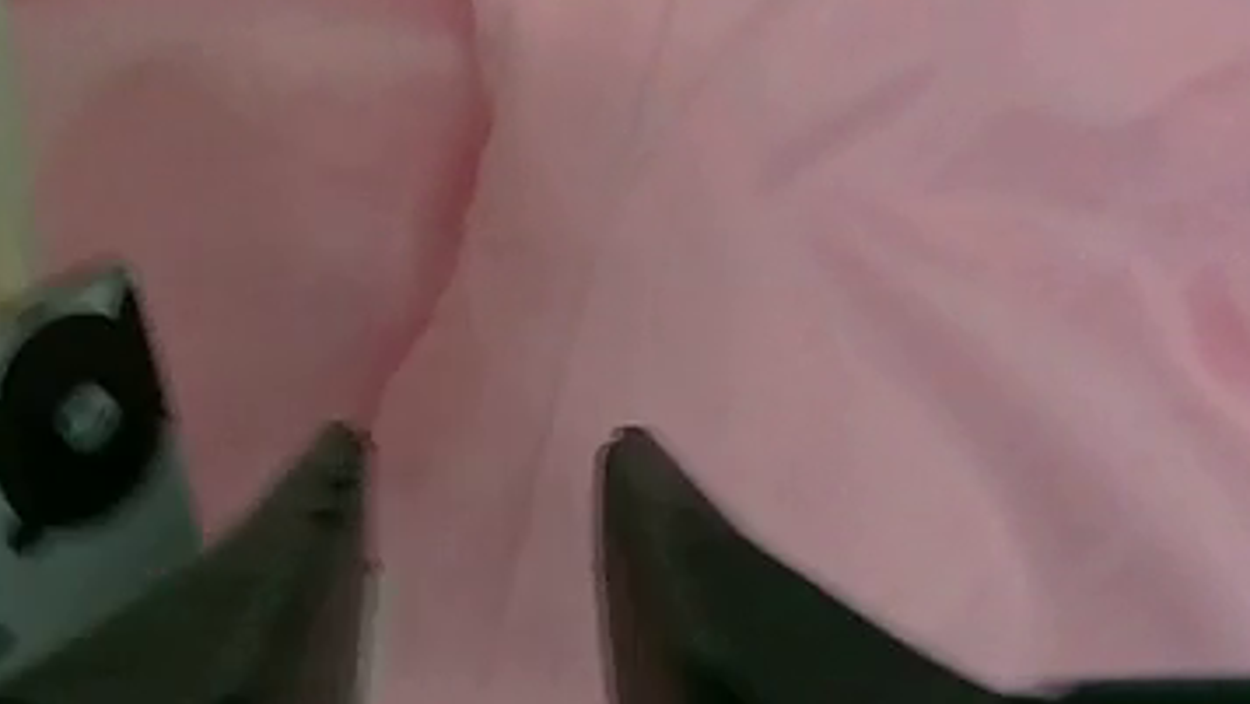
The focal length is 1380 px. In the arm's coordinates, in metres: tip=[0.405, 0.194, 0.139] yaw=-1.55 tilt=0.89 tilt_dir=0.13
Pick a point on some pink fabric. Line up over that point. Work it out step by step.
Pink fabric: pixel (835, 92)
Where the gripper would land: (568, 387)
Gap right in the picture ≈ 0.052 m
Gap up in the picture ≈ 0.057 m
Picture right, in the arm's axes = (cos(yaw), sin(yaw)) = (cos(-1.55), sin(-1.55)) = (0.021, -1.000)
Picture up, in the arm's axes = (-sin(yaw), cos(yaw)) = (1.000, 0.021)
Move = gap right * picture right + gap up * picture up = 0.052 * (0.021, -1.000) + 0.057 * (1.000, 0.021) = (0.058, -0.051) m
Goal = tip + move = (0.405, 0.194) + (0.058, -0.051) = (0.463, 0.143) m
Length of the move = sqrt(0.058^2 + (-0.051)^2) = 0.077 m
Already lined up (within 0.02 m)? 0.077 >= 0.02, so no
